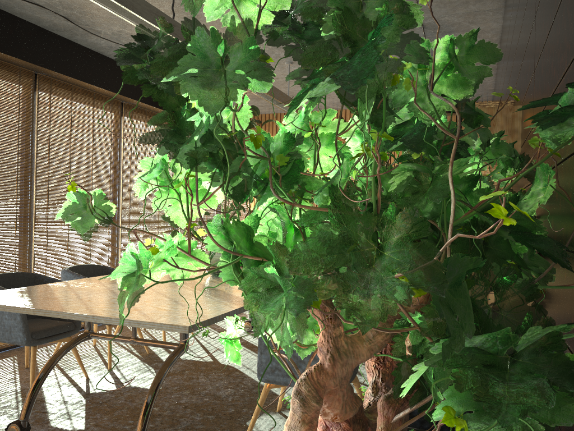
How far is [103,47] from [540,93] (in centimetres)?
549

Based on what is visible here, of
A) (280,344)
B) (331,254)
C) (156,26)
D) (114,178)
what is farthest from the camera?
(114,178)

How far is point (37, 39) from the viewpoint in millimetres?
5340

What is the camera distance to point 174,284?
4.06 metres

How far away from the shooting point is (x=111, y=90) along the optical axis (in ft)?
21.1

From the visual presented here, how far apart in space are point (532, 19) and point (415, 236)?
84.0 inches

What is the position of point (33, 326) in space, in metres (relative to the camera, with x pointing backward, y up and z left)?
(-4.26, -0.95, 2.17)

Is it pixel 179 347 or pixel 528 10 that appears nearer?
pixel 528 10

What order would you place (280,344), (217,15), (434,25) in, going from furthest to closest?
(434,25) → (217,15) → (280,344)

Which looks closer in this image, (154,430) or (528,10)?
(528,10)

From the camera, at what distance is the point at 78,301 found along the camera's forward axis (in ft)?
10.5

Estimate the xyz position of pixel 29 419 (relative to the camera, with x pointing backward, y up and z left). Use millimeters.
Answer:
(-3589, -1471, 1859)

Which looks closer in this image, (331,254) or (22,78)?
(331,254)

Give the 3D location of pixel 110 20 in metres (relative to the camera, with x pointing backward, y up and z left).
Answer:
(-5.15, 2.02, 1.83)

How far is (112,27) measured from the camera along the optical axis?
5.35 meters

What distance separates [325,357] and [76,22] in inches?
219

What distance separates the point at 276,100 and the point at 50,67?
2.54m

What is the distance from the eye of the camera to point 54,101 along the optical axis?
19.3 feet

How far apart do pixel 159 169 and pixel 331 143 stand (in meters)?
0.31

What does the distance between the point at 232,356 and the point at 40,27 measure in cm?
529

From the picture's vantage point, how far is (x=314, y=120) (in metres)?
0.90

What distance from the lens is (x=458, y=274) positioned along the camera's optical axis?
0.40 metres

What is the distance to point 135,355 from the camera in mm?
5273
